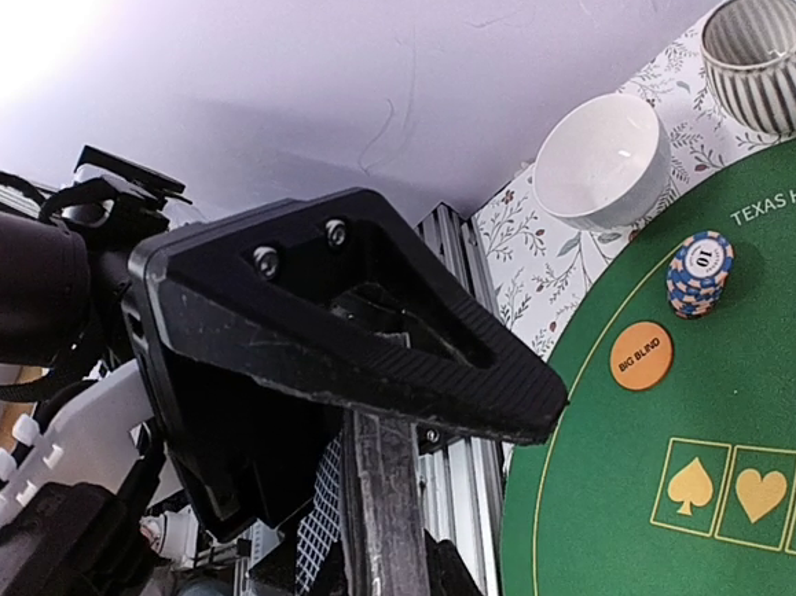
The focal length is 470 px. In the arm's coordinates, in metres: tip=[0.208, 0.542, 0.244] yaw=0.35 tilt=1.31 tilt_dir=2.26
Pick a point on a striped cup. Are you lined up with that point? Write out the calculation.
Striped cup: at (747, 26)
Where the gripper would land, going straight down: (703, 565)
Error right in the picture ≈ 0.223 m
Error up in the picture ≈ 0.284 m
Picture right, in the arm's axes = (cos(yaw), sin(yaw)) = (cos(0.35), sin(0.35)) = (0.939, 0.343)
Picture up, in the arm's axes = (-sin(yaw), cos(yaw)) = (-0.343, 0.939)
Move = error right × picture right + error up × picture up = 0.223 × (0.939, 0.343) + 0.284 × (-0.343, 0.939) = (0.112, 0.343) m
Goal = tip + move = (0.208, 0.542) + (0.112, 0.343) = (0.320, 0.885) m
Length of the move = √(0.112² + 0.343²) = 0.361 m
Lined up (within 0.02 m)? 0.361 ≥ 0.02, so no
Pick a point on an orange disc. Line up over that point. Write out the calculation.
Orange disc: at (642, 353)
Where the gripper would land, going straight down: (703, 565)
Error right in the picture ≈ 0.006 m, after correcting for the viewing angle (in raw pixels, the point is left of the landing spot)
Error up in the picture ≈ 0.148 m
Picture right, in the arm's axes = (cos(yaw), sin(yaw)) = (cos(0.35), sin(0.35)) = (0.939, 0.343)
Picture up, in the arm's axes = (-sin(yaw), cos(yaw)) = (-0.343, 0.939)
Move = error right × picture right + error up × picture up = 0.006 × (0.939, 0.343) + 0.148 × (-0.343, 0.939) = (-0.045, 0.141) m
Goal = tip + move = (0.208, 0.542) + (-0.045, 0.141) = (0.163, 0.683) m
Length of the move = √((-0.045)² + 0.141²) = 0.148 m
Lined up to begin with (within 0.02 m)? 0.148 ≥ 0.02, so no
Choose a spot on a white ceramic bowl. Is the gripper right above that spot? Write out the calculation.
White ceramic bowl: at (602, 158)
Where the gripper would land, going straight down: (703, 565)
Error right in the picture ≈ 0.057 m, after correcting for the viewing angle (in raw pixels, the point is left of the landing spot)
Error up in the picture ≈ 0.303 m
Picture right, in the arm's axes = (cos(yaw), sin(yaw)) = (cos(0.35), sin(0.35)) = (0.939, 0.343)
Picture up, in the arm's axes = (-sin(yaw), cos(yaw)) = (-0.343, 0.939)
Move = error right × picture right + error up × picture up = 0.057 × (0.939, 0.343) + 0.303 × (-0.343, 0.939) = (-0.050, 0.304) m
Goal = tip + move = (0.208, 0.542) + (-0.050, 0.304) = (0.158, 0.846) m
Length of the move = √((-0.050)² + 0.304²) = 0.308 m
Lined up (within 0.02 m)? 0.308 ≥ 0.02, so no
